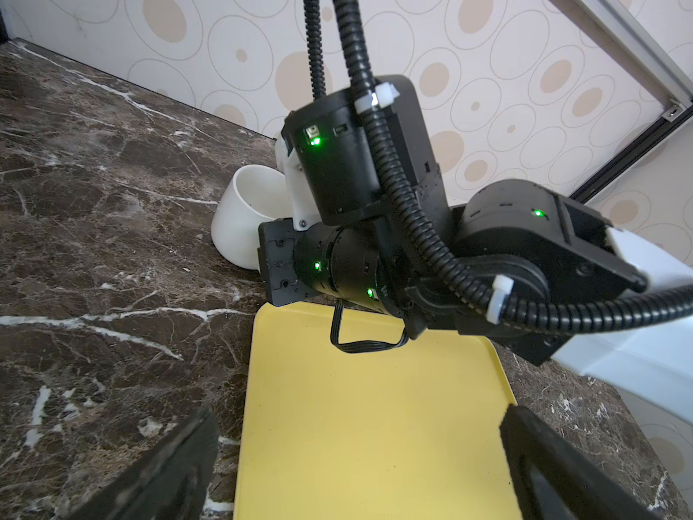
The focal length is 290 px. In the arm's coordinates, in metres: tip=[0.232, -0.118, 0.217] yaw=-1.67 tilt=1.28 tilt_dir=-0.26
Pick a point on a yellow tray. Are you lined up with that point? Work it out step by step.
Yellow tray: at (370, 434)
Where the gripper would land if it went straight down: (234, 508)
Gap right in the image ≈ 0.125 m
Gap up in the image ≈ 0.063 m
Image right, in the arm's axes = (cos(yaw), sin(yaw)) = (cos(-1.67), sin(-1.67)) = (-0.099, -0.995)
Image up, in the arm's axes = (-sin(yaw), cos(yaw)) = (0.995, -0.099)
Move = gap right × image right + gap up × image up = 0.125 × (-0.099, -0.995) + 0.063 × (0.995, -0.099) = (0.050, -0.131) m
Goal = tip + move = (0.232, -0.118) + (0.050, -0.131) = (0.282, -0.249) m
Length of the move = √(0.050² + (-0.131)²) = 0.140 m
Lined up (within 0.02 m)? 0.140 ≥ 0.02, so no
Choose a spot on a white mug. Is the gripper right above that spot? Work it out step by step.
White mug: at (258, 188)
Where the gripper would land if it went straight down: (234, 508)
Gap right in the image ≈ -0.061 m (as if seen from straight overhead; perspective puts the point's pixel right of the landing spot)
Gap up in the image ≈ 0.281 m
Image right, in the arm's axes = (cos(yaw), sin(yaw)) = (cos(-1.67), sin(-1.67)) = (-0.099, -0.995)
Image up, in the arm's axes = (-sin(yaw), cos(yaw)) = (0.995, -0.099)
Move = gap right × image right + gap up × image up = -0.061 × (-0.099, -0.995) + 0.281 × (0.995, -0.099) = (0.286, 0.033) m
Goal = tip + move = (0.232, -0.118) + (0.286, 0.033) = (0.518, -0.085) m
Length of the move = √(0.286² + 0.033²) = 0.288 m
Lined up (within 0.02 m)? 0.288 ≥ 0.02, so no
